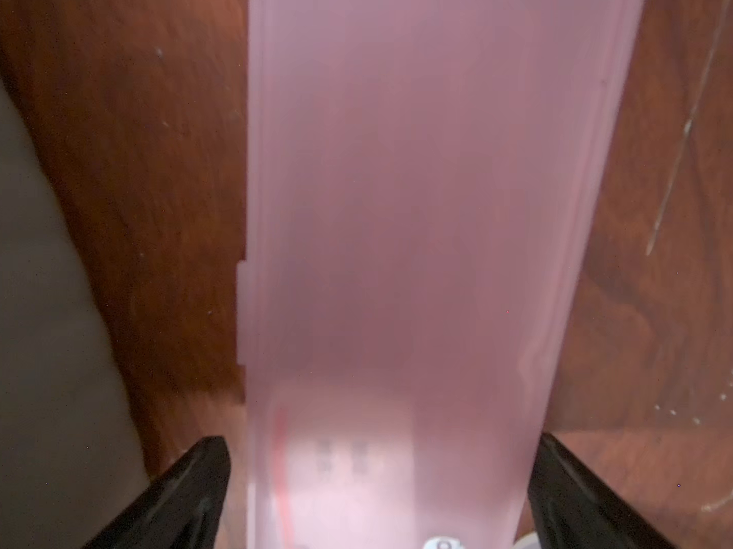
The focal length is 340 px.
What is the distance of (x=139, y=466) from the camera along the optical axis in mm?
114

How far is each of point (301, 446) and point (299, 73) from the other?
0.316 ft

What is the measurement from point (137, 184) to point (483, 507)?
0.134 m

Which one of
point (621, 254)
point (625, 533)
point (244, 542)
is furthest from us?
point (244, 542)

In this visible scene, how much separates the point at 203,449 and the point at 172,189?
0.207 ft

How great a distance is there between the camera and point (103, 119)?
0.091m

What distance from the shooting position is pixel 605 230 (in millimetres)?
85

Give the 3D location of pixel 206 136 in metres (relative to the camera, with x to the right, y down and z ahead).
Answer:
(-0.041, -0.033, 0.089)

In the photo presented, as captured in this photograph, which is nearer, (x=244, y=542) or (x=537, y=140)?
(x=537, y=140)

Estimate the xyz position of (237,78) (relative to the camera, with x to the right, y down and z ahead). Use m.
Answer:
(-0.032, -0.045, 0.085)

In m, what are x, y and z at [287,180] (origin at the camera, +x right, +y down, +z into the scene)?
(-0.020, -0.022, 0.088)

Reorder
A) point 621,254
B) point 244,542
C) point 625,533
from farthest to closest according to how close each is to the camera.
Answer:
point 244,542 → point 621,254 → point 625,533

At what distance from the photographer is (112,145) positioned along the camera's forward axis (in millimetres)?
92

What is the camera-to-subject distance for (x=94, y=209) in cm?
9.7

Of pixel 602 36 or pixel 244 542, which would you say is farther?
pixel 244 542

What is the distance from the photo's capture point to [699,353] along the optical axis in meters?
0.092

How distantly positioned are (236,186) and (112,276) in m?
0.046

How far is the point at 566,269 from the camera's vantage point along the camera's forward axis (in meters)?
0.087

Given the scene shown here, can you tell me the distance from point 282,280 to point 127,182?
0.157 feet

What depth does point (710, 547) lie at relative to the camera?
4.27 inches

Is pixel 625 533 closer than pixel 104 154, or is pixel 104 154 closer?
pixel 625 533

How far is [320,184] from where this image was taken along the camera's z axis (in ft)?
0.286

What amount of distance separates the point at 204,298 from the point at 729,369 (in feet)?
0.491
